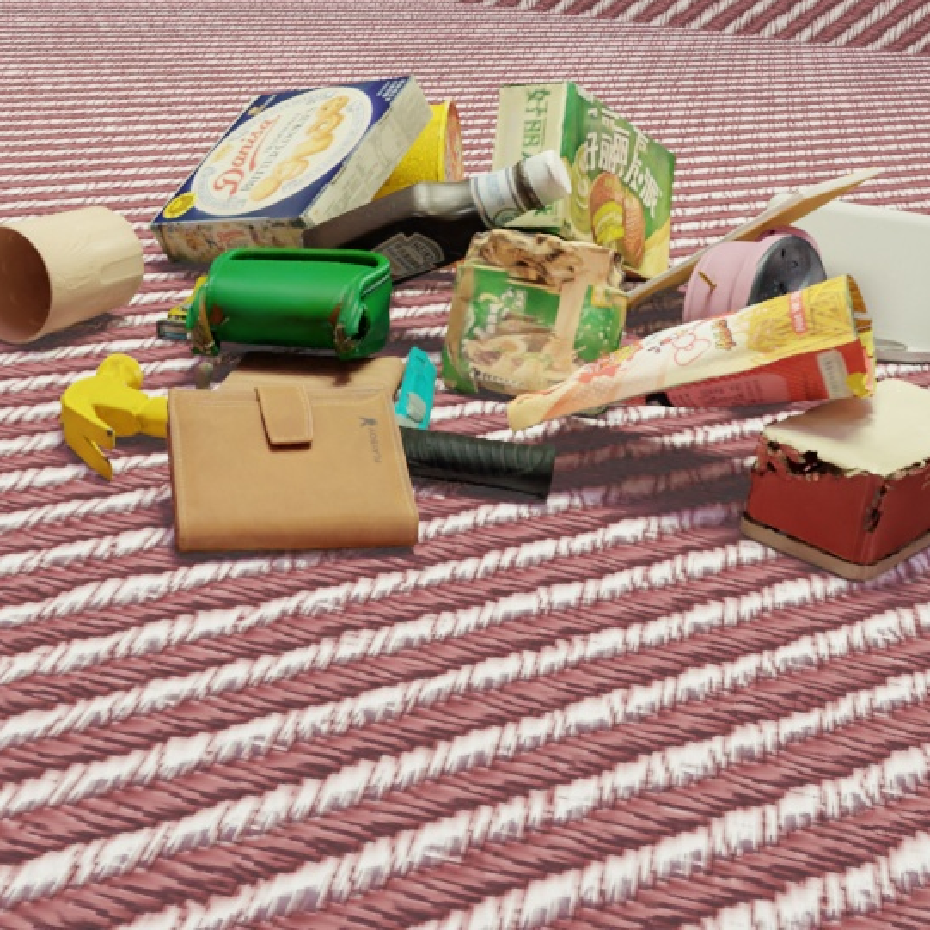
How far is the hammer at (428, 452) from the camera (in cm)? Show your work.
Edge pixels: (60, 427), (554, 449)
Physical size across the line of sight ≈ 29.6 cm
Size in pixels = √((554 − 60)² + (449 − 427)²) = 494 px
Focal length ≈ 1580 px
Distance from the camera = focal length × physical size / size in pixels = 1580 × 29.6 / 494 = 94.7 cm
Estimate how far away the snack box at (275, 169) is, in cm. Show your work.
Edge pixels: (160, 247), (418, 83)
Physical size across the line of sight ≈ 24.9 cm
Size in pixels = √((418 − 160)² + (247 − 83)²) = 306 px
Distance from the camera = focal length × physical size / size in pixels = 1580 × 24.9 / 306 = 128.6 cm
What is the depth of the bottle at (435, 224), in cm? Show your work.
Edge pixels: (327, 247), (553, 151)
Physical size across the line of sight ≈ 17.6 cm
Size in pixels = √((553 − 327)² + (247 − 151)²) = 246 px
Distance from the camera = focal length × physical size / size in pixels = 1580 × 17.6 / 246 = 113.0 cm
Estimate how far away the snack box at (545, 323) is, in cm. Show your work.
Edge pixels: (449, 312), (627, 312)
Physical size across the line of sight ≈ 12.5 cm
Size in pixels = 627 − 449 = 178 px
Distance from the camera = focal length × physical size / size in pixels = 1580 × 12.5 / 178 = 111.0 cm
